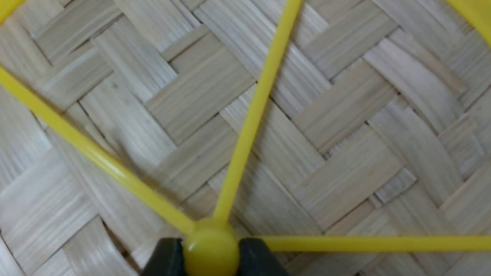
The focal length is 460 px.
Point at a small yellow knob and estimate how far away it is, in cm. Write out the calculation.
Location: (212, 239)
Opposite edges: (183, 251), (239, 251)
Size in the image = 239 − 183 = 56 px
True size ≈ 1.3 cm
Distance from the camera = focal length × true size / size in the image = 460 × 1.3 / 56 = 10.7 cm
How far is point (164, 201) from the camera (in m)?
0.130
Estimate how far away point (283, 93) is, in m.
0.137
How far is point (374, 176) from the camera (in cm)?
12.9
